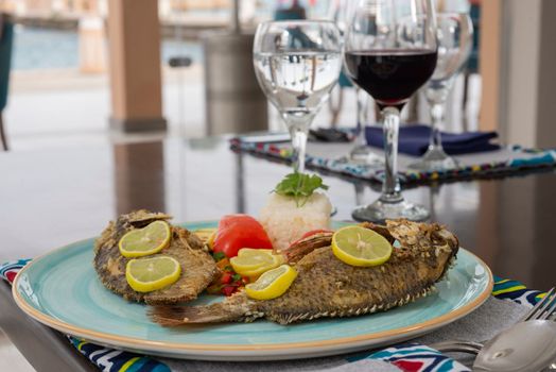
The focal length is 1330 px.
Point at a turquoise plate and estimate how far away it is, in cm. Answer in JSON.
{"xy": [132, 328], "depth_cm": 79.9}
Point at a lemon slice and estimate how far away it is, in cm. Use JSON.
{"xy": [361, 247], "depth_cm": 81.1}
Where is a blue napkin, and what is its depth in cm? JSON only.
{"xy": [421, 140], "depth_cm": 166.0}
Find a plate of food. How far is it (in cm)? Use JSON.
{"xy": [255, 284], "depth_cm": 79.7}
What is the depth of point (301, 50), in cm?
120.1
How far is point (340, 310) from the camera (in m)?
0.797
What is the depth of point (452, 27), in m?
1.526
